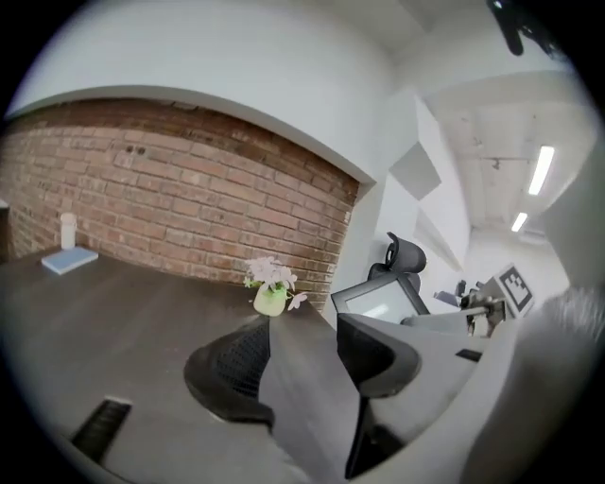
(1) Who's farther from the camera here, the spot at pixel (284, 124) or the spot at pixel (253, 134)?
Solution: spot at pixel (253, 134)
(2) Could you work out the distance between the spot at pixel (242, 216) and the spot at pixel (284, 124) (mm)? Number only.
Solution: 405
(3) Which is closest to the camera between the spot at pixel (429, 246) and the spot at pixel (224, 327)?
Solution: spot at pixel (224, 327)
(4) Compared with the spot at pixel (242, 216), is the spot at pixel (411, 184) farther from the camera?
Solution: Yes.
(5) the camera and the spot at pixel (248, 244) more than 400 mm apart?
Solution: Yes.
